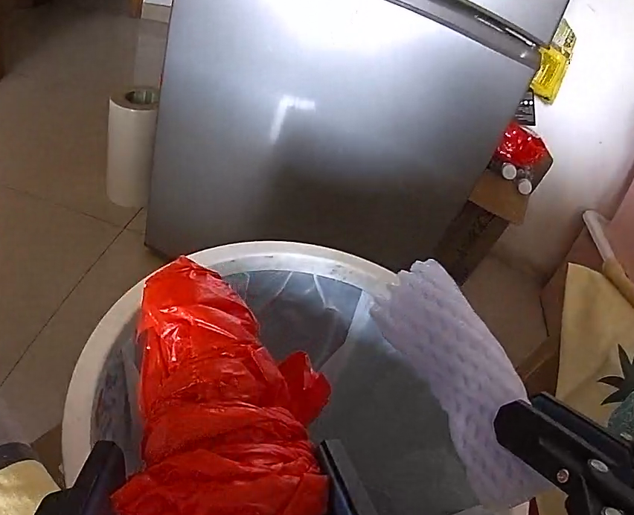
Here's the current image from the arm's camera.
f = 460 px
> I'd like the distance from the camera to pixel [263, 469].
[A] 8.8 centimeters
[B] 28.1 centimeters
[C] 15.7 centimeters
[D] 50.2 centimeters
A
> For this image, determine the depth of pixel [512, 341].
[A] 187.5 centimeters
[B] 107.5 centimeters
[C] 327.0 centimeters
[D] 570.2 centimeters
B
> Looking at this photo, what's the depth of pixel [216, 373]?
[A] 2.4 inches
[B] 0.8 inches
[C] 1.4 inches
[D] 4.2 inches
D
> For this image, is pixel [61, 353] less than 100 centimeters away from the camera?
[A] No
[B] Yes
B
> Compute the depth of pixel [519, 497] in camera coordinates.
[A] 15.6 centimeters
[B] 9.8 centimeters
A
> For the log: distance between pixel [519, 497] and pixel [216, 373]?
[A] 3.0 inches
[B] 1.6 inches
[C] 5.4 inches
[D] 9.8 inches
C
